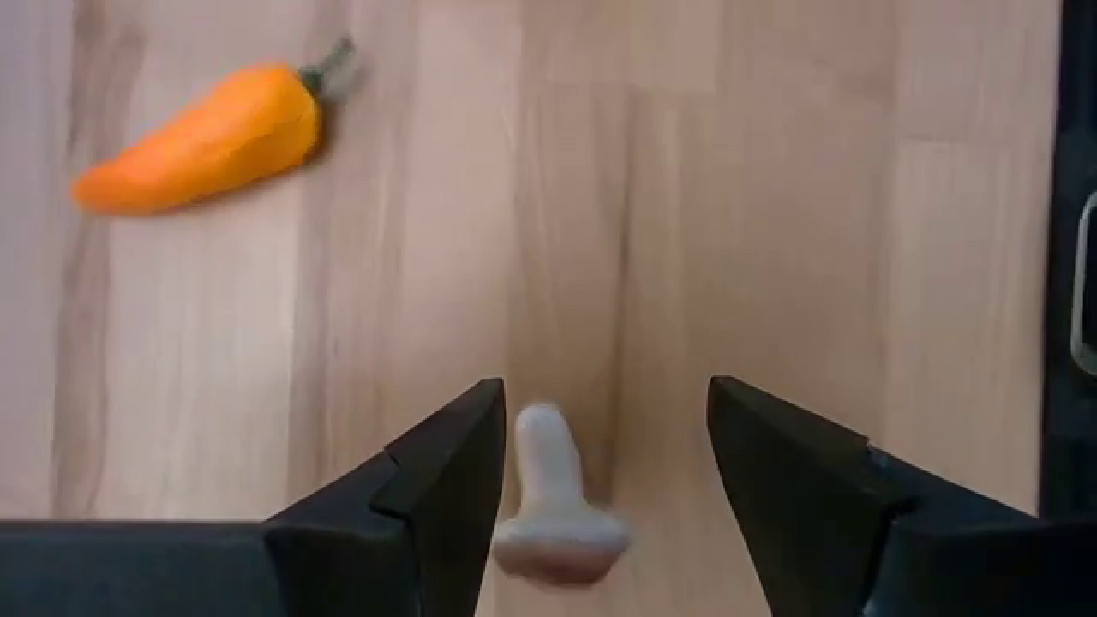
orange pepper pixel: (208,139)
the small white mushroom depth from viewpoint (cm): 11.5
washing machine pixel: no washing machine visible
